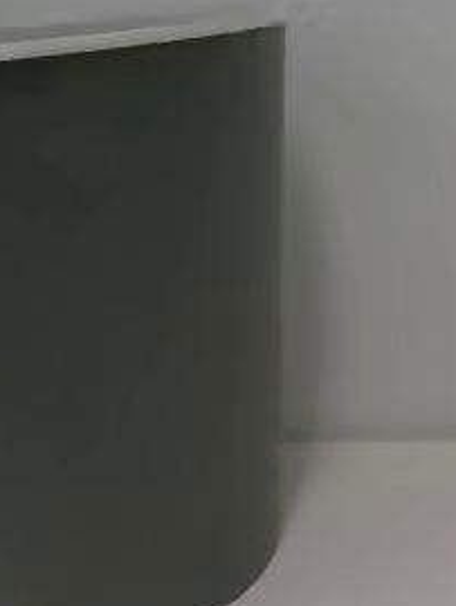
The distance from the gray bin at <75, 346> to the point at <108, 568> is 0.096 metres.
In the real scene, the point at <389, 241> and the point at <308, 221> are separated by 0.043 metres, point to point.
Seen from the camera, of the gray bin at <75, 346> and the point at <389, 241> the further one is the point at <389, 241>.
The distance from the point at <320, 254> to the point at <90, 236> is 0.208 metres.
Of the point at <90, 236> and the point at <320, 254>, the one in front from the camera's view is the point at <90, 236>.
